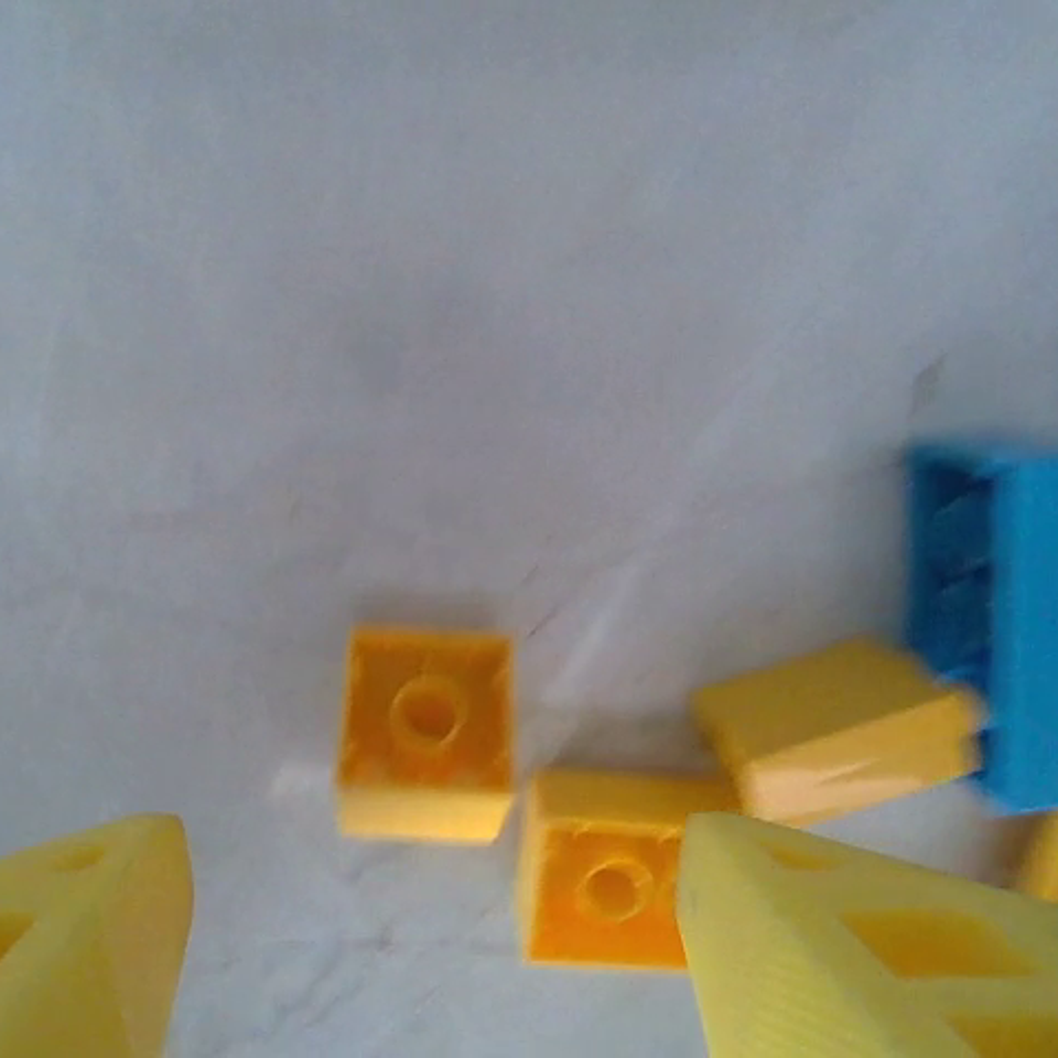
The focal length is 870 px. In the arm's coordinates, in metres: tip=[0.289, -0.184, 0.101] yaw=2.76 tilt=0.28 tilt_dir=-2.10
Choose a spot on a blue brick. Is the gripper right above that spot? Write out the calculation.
Blue brick: at (1034, 618)
Spot straight below the gripper: (412, 649)
Gap right in the image ~ 0.105 m
Gap up in the image ~ 0.011 m
Image right, in the arm's axes = (cos(yaw), sin(yaw)) = (cos(2.76), sin(2.76)) = (-0.928, 0.372)
Image up, in the arm's axes = (-sin(yaw), cos(yaw)) = (-0.372, -0.928)
Move = gap right * image right + gap up * image up = 0.105 * (-0.928, 0.372) + 0.011 * (-0.372, -0.928) = (-0.102, 0.029) m
New position = tip + move = (0.289, -0.184) + (-0.102, 0.029) = (0.187, -0.155) m
Length of the move = sqrt((-0.102)**2 + 0.029**2) = 0.106 m
Lined up (within 0.02 m)? 0.106 >= 0.02, so no
